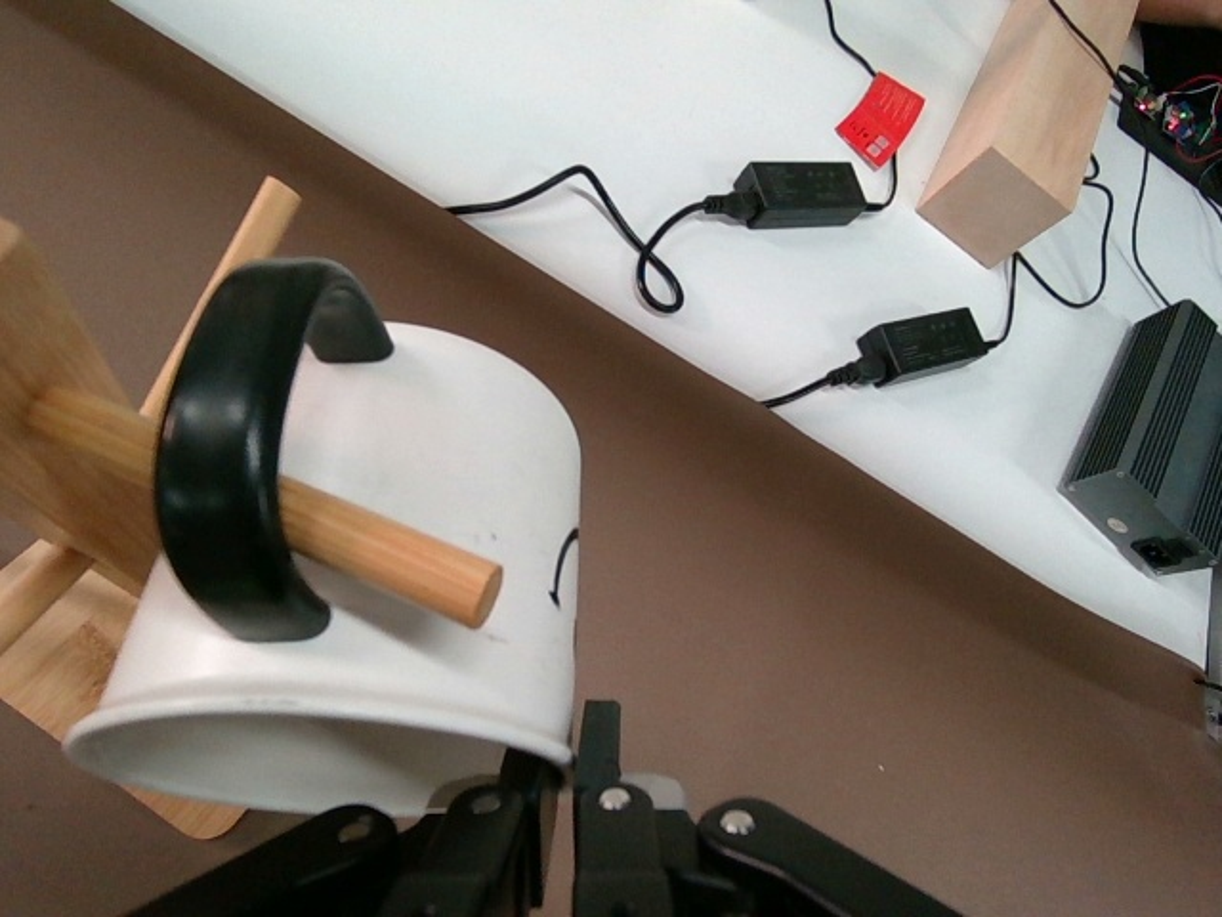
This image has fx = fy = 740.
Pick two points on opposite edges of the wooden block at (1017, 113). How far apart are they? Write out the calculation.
Real size ~ 13.0 cm
Opposite edges: (971, 92), (1092, 148)
Apparent size = sqrt((1092 - 971)**2 + (148 - 92)**2) = 133 px
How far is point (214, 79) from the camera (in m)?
0.47
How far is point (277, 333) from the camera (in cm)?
10.0
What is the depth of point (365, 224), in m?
0.47
